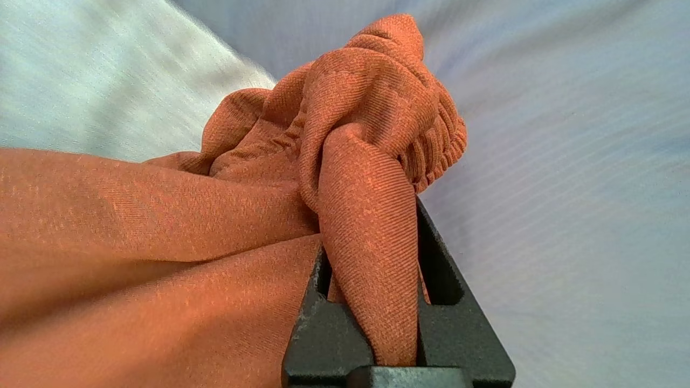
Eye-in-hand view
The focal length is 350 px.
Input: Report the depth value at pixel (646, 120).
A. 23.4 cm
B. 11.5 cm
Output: A
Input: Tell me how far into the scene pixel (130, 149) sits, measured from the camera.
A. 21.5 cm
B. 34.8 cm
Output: A
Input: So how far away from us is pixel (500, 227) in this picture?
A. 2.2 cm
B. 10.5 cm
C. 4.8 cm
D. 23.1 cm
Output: D
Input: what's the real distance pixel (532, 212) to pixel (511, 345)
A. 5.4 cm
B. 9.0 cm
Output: B
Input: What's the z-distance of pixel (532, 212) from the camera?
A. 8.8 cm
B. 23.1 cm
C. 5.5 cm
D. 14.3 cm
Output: B
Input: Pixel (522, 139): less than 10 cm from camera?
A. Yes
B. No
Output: B
